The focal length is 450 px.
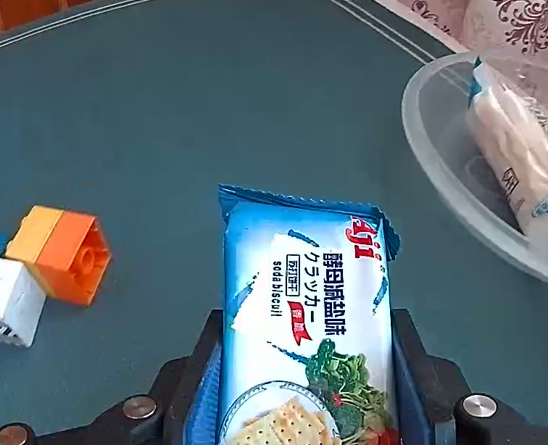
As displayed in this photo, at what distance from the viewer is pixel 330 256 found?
11.6 centimetres

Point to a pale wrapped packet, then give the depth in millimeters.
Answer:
[521,160], 217 millimeters

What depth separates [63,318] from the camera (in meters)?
0.20

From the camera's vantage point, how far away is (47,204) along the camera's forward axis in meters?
0.24

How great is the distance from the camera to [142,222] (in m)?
0.24

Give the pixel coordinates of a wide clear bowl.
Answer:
(430, 131)

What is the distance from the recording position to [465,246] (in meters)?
0.23

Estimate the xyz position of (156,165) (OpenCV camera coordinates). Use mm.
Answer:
(-71, -34, 264)

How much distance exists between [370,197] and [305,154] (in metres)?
0.05

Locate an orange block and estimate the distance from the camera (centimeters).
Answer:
(61,254), 18.3 centimeters

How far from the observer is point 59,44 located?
0.37 meters

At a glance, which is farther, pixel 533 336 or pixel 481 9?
pixel 481 9

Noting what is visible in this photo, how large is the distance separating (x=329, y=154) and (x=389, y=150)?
0.129ft

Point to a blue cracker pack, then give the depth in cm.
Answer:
(304,334), 10.4 cm

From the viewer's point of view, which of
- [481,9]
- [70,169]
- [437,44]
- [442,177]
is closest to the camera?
[442,177]

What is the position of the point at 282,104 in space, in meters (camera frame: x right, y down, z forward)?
(0.005, -0.082, 0.304)

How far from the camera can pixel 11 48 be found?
37.2 cm

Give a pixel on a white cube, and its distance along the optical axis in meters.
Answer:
(3, 301), 0.168 meters

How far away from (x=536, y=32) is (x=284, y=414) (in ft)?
1.35

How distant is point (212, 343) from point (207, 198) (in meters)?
0.15

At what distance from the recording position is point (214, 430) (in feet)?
0.30

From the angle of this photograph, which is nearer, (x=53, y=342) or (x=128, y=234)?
(x=53, y=342)
